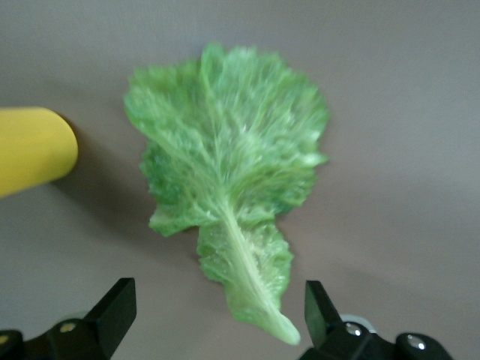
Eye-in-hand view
In centimeters, what is the displacement from the camera's optical center to the lettuce? Use the axes x forward, y left, z up.
16.2, 0.5, 3.2
What is the position of the yellow plastic squeeze bottle relative to the gripper's fingertip point, as x, y, z in centimeters with camera axes x forward, y left, z up?
0.0, 10.4, 7.9
